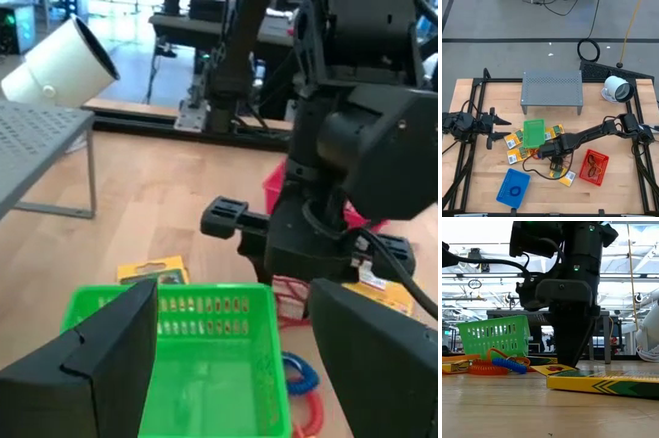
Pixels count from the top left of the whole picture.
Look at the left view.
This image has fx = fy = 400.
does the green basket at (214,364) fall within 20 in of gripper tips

yes

